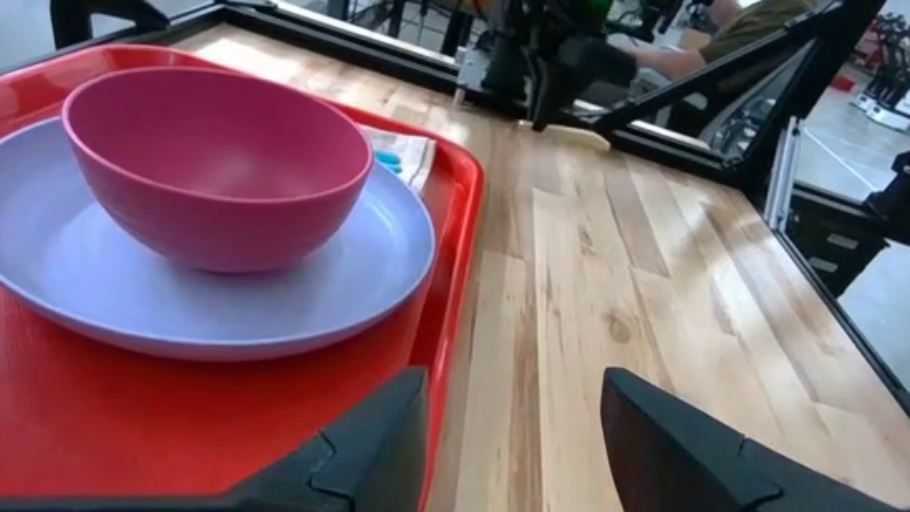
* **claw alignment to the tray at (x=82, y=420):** 178mm to the left; 69mm down
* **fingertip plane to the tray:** 99mm
